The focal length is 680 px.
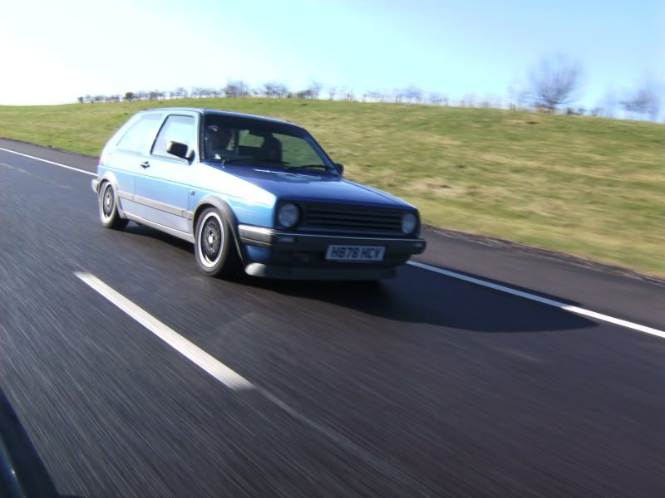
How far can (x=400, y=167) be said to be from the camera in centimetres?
2069

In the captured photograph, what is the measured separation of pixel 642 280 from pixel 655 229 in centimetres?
457

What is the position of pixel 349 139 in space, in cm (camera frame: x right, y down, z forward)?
(71, -454, 2811)

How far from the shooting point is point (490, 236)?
10672 millimetres

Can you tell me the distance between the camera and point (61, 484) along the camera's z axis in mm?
2520

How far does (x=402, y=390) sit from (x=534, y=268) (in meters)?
5.03

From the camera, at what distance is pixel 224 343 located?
171 inches

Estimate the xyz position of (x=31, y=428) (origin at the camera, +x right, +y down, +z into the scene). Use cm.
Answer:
(-132, 79, 295)

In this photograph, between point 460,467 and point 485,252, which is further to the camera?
point 485,252

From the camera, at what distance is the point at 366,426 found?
324 cm

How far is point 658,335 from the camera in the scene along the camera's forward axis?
5484 mm

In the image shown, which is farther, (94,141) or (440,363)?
(94,141)

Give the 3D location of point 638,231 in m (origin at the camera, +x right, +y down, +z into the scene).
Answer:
(5.42, -0.32, 11.98)

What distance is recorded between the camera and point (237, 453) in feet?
9.39

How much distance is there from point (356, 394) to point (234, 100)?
4836 cm

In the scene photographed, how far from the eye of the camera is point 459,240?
10125 mm

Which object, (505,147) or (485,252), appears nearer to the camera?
(485,252)

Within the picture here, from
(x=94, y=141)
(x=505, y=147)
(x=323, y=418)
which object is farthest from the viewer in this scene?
(x=94, y=141)

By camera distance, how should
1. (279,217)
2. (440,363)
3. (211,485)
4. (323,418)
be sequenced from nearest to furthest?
(211,485) < (323,418) < (440,363) < (279,217)

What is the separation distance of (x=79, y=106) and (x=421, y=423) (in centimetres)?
6170

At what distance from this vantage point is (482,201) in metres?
15.3

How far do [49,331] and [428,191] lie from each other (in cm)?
1317

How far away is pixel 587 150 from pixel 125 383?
68.8 feet
